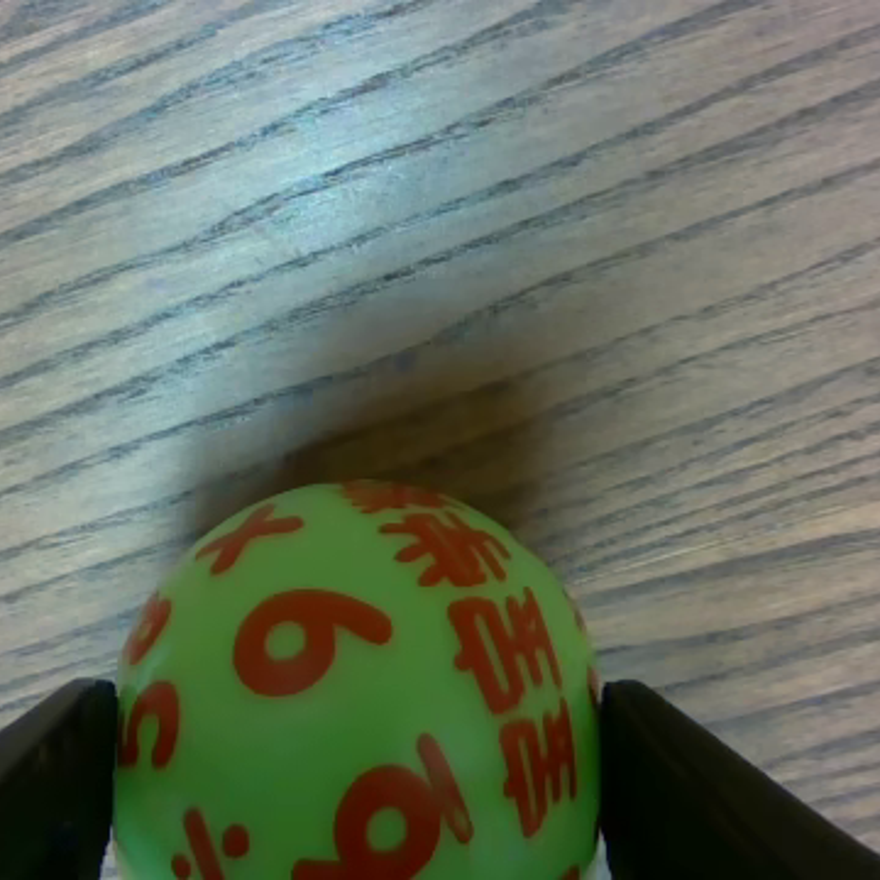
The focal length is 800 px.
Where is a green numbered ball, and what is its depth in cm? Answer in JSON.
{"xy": [360, 675], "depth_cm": 7.5}
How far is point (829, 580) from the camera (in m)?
0.13
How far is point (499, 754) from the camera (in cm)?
7.5
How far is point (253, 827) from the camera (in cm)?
7.3
